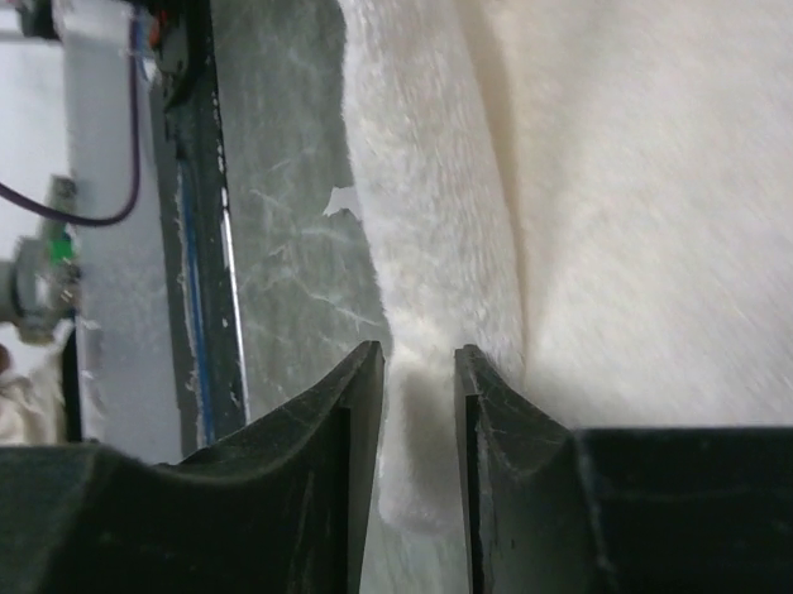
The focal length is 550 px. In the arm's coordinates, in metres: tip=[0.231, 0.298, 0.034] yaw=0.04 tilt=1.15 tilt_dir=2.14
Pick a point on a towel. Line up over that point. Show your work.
Towel: at (659, 163)
Going straight down, the gripper lands at: (420, 356)
Error right in the picture: about 0.059 m
Error up in the picture: about 0.045 m
Picture right, in the arm's axes = (cos(yaw), sin(yaw)) = (cos(0.04), sin(0.04)) = (0.999, 0.040)
Picture up, in the arm's axes = (-sin(yaw), cos(yaw)) = (-0.040, 0.999)
Move = error right * picture right + error up * picture up = 0.059 * (0.999, 0.040) + 0.045 * (-0.040, 0.999) = (0.057, 0.047) m
New position = tip + move = (0.231, 0.298) + (0.057, 0.047) = (0.288, 0.345) m
Length of the move = sqrt(0.057^2 + 0.047^2) = 0.074 m
Lined up to begin with (within 0.02 m)? 0.074 >= 0.02, so no
